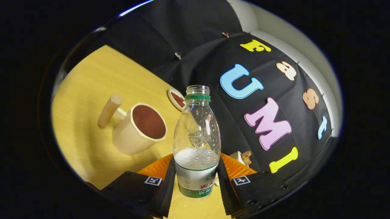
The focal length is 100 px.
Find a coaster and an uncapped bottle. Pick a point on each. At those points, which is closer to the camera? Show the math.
Coaster: pixel (177, 99), depth ≈ 62.0 cm
Uncapped bottle: pixel (197, 142), depth ≈ 9.9 cm
Depths: 9.9 < 62.0
Closer to the camera: uncapped bottle
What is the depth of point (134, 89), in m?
0.35
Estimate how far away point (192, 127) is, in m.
0.10
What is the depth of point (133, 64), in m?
0.53
